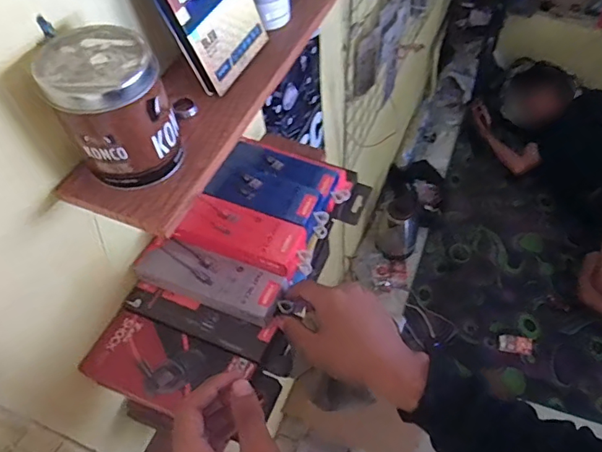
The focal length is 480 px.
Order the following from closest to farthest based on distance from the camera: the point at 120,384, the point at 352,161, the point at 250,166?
the point at 120,384 < the point at 250,166 < the point at 352,161

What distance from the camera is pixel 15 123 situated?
14.31 inches

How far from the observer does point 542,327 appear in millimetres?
1575

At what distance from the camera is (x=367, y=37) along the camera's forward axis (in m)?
1.044

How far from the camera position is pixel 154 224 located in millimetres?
390

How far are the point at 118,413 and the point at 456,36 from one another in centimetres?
226.2

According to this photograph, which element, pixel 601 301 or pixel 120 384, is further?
pixel 601 301

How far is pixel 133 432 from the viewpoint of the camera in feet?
2.105

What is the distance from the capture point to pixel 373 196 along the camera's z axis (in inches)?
72.50

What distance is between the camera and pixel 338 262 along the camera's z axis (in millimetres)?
1489

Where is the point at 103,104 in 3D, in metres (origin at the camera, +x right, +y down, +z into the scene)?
(-0.131, -0.082, 0.347)

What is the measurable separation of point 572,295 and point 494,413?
4.649 ft

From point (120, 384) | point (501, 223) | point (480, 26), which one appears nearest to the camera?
point (120, 384)

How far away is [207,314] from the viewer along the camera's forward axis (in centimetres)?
52.0

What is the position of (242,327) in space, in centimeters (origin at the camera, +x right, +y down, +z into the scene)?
(-5.9, 10.6, 51.2)

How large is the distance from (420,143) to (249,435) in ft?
6.161

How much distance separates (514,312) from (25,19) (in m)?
1.626

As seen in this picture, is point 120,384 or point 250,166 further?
point 250,166

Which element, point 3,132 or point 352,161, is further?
point 352,161

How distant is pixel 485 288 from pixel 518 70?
1.141m

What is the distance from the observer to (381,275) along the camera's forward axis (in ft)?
5.680

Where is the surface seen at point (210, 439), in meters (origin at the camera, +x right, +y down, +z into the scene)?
(-0.073, 0.175, 0.406)

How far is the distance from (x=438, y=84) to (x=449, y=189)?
0.581 meters
